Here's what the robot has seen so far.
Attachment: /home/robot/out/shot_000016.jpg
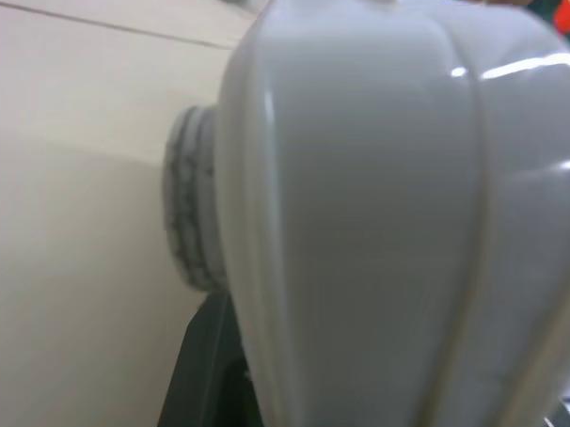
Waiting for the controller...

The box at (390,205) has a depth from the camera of 5.0 centimeters.
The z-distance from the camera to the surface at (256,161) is 5.1 centimeters.
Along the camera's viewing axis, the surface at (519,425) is 5.1 centimeters out.
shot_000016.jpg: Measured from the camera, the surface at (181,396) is 5.4 centimeters away.
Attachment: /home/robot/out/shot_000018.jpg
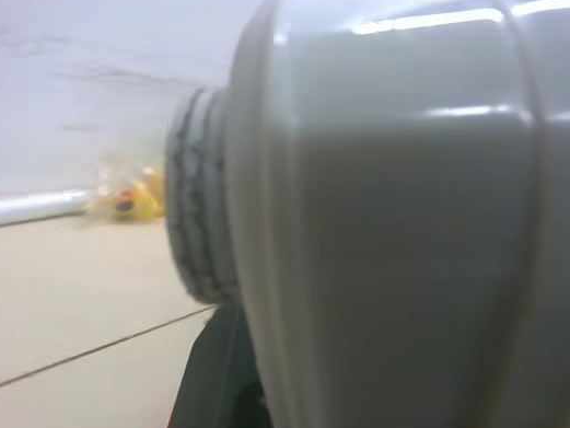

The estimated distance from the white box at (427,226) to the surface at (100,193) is 64.0 centimeters.
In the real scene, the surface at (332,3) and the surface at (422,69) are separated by 1.9 centimeters, point to point.
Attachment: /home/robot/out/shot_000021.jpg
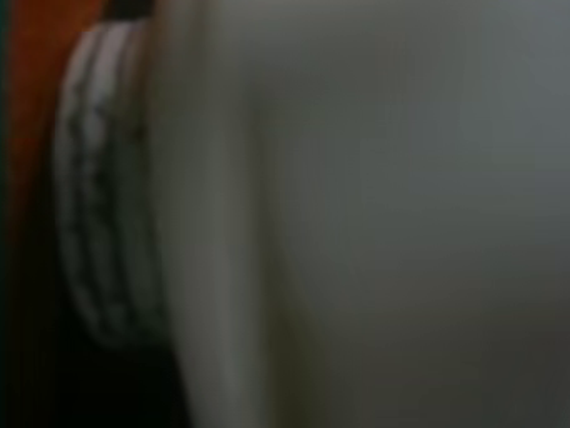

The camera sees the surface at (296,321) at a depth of 5.3 centimeters.
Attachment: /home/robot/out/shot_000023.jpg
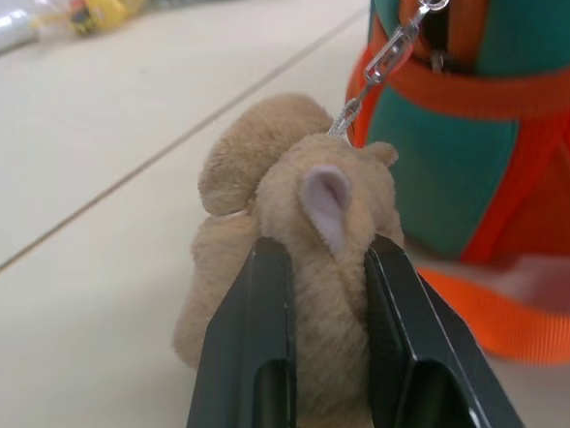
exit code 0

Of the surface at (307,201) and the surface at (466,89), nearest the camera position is the surface at (307,201).
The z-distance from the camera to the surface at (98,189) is 20.6 centimeters.
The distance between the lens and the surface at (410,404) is 6.2 centimeters.
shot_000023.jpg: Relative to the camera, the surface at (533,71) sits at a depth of 10.1 centimeters.
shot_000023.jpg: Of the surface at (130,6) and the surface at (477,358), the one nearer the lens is the surface at (477,358).
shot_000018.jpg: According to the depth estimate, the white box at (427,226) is 4.7 centimeters from the camera.
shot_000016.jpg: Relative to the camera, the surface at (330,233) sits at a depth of 5.1 centimeters.
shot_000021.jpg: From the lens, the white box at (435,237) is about 5.1 centimeters away.
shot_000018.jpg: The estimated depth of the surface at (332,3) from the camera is 6.0 centimeters.
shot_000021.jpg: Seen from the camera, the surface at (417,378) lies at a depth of 5.4 centimeters.
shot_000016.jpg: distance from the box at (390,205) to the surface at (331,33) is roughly 3.1 centimeters
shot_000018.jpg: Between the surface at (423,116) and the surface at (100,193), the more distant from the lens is the surface at (100,193).
